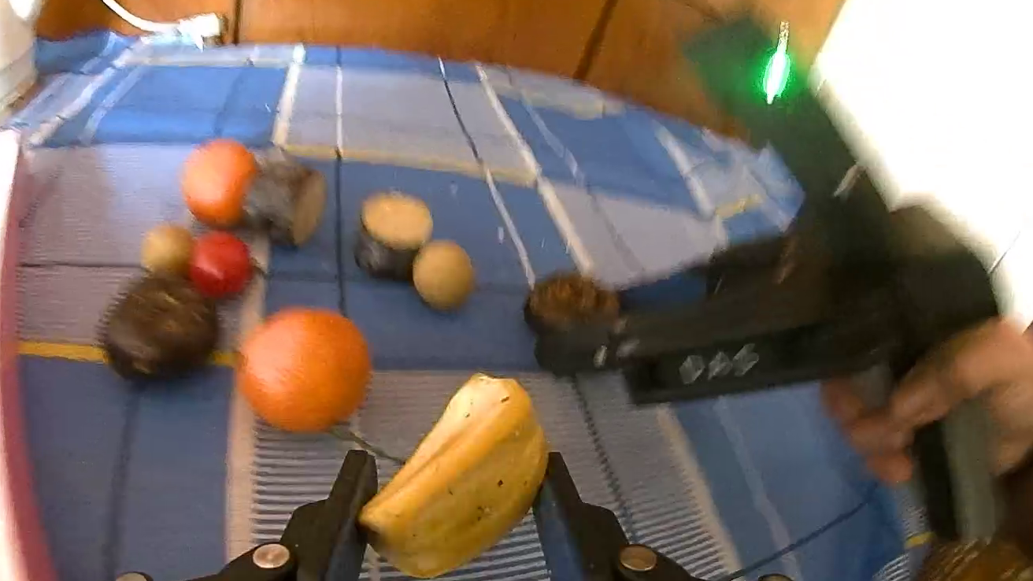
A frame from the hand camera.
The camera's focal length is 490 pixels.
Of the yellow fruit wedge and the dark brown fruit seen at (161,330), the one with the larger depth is the dark brown fruit.
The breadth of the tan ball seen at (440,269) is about 3 centimeters.
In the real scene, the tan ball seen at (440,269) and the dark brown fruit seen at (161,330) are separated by 11 centimeters, point to point.
